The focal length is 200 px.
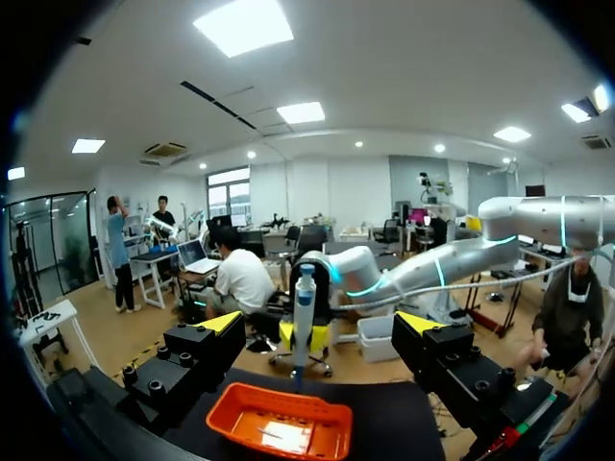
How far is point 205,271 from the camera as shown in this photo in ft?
5.405

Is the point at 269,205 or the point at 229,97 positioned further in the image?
the point at 269,205

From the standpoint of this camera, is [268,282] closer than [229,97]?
Yes

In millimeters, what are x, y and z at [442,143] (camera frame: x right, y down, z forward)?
(2629, -2036, 3358)

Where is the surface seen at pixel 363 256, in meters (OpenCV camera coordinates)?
(0.107, 0.039, 0.464)

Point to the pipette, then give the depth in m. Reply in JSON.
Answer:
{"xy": [305, 307], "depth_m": 0.233}

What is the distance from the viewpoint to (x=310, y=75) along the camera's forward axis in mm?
1605

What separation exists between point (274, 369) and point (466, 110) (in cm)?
386.4

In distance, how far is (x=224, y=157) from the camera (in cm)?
402.6

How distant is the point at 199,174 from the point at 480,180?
819.5cm

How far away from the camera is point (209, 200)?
18.212ft

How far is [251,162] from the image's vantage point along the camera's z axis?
4933 mm

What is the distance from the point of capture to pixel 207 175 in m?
5.471

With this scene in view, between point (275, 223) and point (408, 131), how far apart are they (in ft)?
10.653

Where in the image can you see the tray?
(241, 423)

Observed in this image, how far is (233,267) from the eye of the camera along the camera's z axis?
1489 millimetres

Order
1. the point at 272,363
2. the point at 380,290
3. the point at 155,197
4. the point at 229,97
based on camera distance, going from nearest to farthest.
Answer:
the point at 380,290 < the point at 272,363 < the point at 229,97 < the point at 155,197

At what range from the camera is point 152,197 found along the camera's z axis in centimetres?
357.2

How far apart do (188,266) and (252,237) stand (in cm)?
312.0
